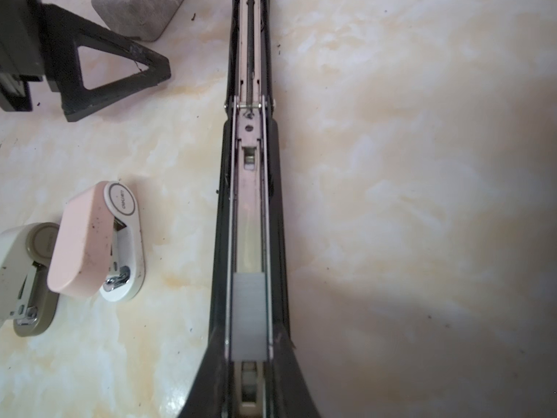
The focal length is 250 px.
**To help someone find the beige stapler located at (6, 294), should I tell them to look right of the grey speckled block located at (135, 10) in the image?**
No.

**To retreat from the beige stapler located at (6, 294), should a gripper at the image's centre head left or right in the picture?**
Right.

**Would the grey speckled block located at (135, 10) be on the left or right hand side of a person looking over the camera's shoulder?**
Left.

**Which half of the photo would you search to find the pink stapler located at (98, 251), right or left?**
Left.

**Would the beige stapler located at (6, 294) have a smaller row number than the grey speckled block located at (135, 10) in an image array where row 0 is the top?**
No.

**Would a line sliding down from the top of the photo reach the grey speckled block located at (135, 10) before the pink stapler located at (98, 251)?**
Yes.

